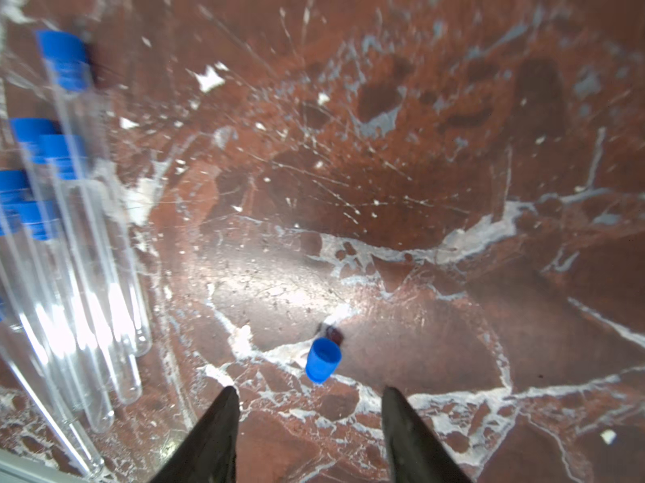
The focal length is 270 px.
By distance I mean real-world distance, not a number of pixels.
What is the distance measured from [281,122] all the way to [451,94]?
2.70 inches

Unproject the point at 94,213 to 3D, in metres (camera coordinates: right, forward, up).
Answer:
(-0.129, 0.147, 0.015)

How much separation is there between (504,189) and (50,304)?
0.271 metres

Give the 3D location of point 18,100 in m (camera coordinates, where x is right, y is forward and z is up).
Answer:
(-0.163, 0.137, 0.071)

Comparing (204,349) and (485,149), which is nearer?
(485,149)

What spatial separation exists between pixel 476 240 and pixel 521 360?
0.199ft

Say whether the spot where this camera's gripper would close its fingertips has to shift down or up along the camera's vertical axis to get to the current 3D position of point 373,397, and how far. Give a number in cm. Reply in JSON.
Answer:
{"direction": "down", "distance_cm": 3.0}

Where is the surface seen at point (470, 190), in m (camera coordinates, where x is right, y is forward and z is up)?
(0.061, 0.116, 0.020)

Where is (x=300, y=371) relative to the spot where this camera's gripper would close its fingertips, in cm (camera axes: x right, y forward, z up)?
(-0.9, 6.3, -1.9)

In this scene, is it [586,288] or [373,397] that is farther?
[373,397]

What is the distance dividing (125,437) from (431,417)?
227mm

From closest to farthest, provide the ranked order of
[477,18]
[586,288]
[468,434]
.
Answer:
[477,18] → [586,288] → [468,434]

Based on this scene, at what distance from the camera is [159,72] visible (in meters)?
0.122

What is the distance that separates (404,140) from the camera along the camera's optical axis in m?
0.114

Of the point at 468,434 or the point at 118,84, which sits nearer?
the point at 118,84

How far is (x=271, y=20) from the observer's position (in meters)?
0.109

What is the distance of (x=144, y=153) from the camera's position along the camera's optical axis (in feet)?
0.440

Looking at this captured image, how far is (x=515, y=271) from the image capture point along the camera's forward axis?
0.123m

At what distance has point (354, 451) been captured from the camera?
0.168m

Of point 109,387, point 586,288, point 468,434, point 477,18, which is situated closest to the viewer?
point 477,18

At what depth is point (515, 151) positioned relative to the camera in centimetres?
11.0

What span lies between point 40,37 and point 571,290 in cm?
24.9

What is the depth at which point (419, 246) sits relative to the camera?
12.6cm

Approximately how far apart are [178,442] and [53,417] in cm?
12.0

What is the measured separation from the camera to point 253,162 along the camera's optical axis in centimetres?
12.7

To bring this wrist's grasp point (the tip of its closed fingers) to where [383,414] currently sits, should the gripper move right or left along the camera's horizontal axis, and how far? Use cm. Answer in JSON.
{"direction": "right", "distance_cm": 2.6}

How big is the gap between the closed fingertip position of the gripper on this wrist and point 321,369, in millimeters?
44
